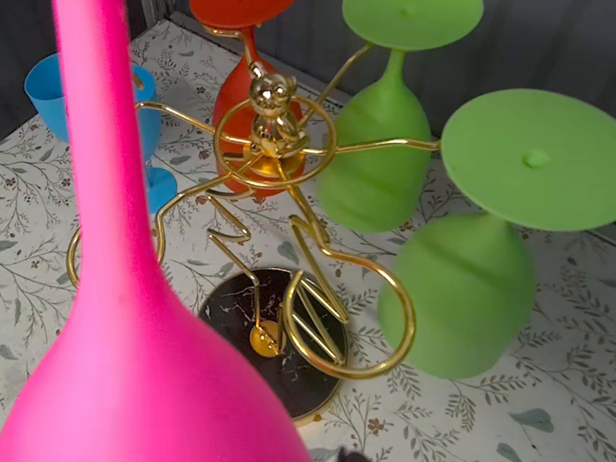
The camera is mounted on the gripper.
Compared with the point at (41, 148), is the point at (5, 367) farther from the camera? no
What depth would a depth sensor at the camera report for the point at (241, 167)? 26.6 centimeters
How far is the point at (17, 359) from where the picture was taken? 47.0 centimeters
how far between the point at (505, 7) and the point at (35, 287) 58.8 centimeters
Who is nearer to the camera, the point at (522, 314) or the point at (505, 7)? the point at (522, 314)
